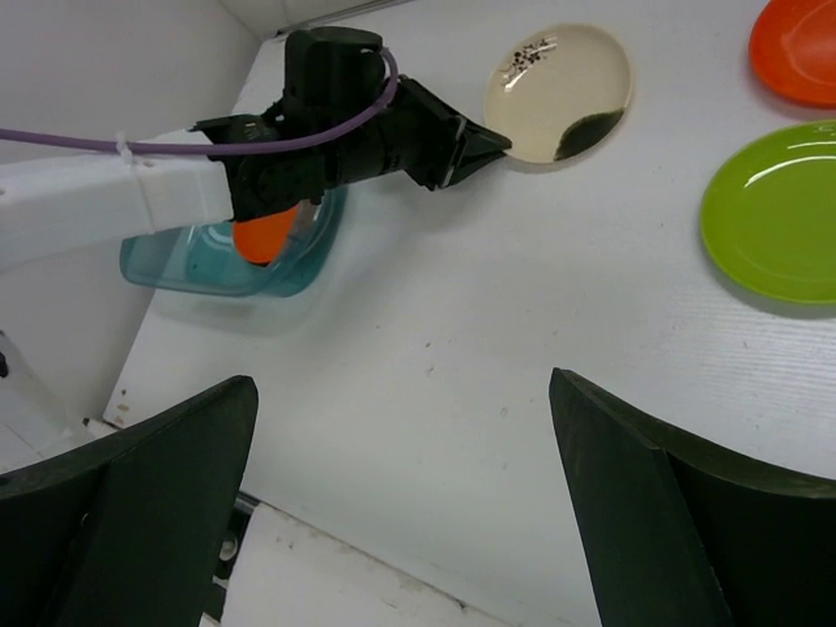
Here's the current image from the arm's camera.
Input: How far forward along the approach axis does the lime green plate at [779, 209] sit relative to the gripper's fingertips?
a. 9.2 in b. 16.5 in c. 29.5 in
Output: a.
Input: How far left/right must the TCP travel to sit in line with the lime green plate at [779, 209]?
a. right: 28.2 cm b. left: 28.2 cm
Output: a.
